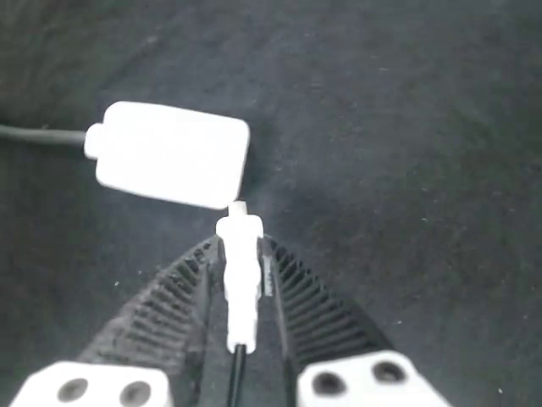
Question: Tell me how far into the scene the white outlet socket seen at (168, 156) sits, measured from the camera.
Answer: Roughly 13.3 centimetres from the viewpoint.

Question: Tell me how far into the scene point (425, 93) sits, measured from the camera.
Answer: Roughly 15.2 centimetres from the viewpoint.

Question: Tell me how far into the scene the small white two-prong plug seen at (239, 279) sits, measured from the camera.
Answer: Roughly 11.8 centimetres from the viewpoint.

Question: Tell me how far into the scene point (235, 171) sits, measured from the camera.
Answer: Roughly 13.6 centimetres from the viewpoint.

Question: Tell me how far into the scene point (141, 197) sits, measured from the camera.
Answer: Roughly 15.5 centimetres from the viewpoint.

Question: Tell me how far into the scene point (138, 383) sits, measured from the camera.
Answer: Roughly 7.4 centimetres from the viewpoint.

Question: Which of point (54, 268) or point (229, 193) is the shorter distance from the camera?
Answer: Point (229, 193).

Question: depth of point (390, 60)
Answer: Close to 14.9 centimetres.

